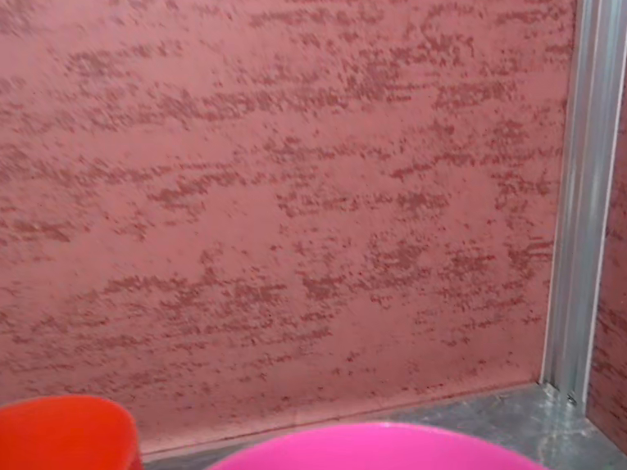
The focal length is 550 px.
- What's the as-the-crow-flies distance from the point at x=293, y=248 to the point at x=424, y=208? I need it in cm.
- My estimate is 11.9 centimeters.
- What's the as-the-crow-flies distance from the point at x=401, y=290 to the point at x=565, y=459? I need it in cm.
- My estimate is 19.1 centimeters.
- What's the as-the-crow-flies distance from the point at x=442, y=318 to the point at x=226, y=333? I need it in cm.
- My estimate is 20.1 centimeters.
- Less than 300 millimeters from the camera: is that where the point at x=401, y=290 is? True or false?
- False.
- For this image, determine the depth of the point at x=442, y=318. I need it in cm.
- The depth is 51.3 centimeters.
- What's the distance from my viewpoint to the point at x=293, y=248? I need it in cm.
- The depth is 46.7 centimeters.
